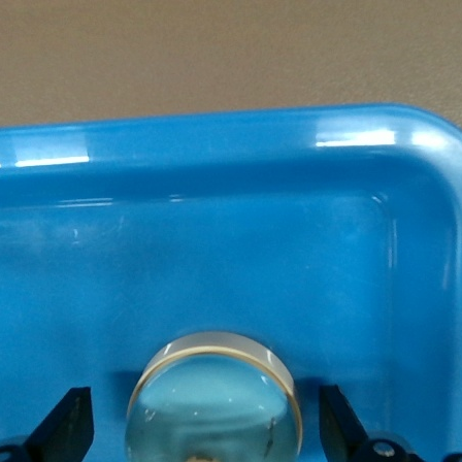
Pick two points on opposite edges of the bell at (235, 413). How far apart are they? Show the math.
True size ≈ 5.9 cm
Edge pixels: (127, 413), (300, 413)
Size in pixels = 300 - 127 = 173 px
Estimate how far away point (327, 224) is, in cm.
14.2
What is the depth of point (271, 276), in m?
0.15
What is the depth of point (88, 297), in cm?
15.3
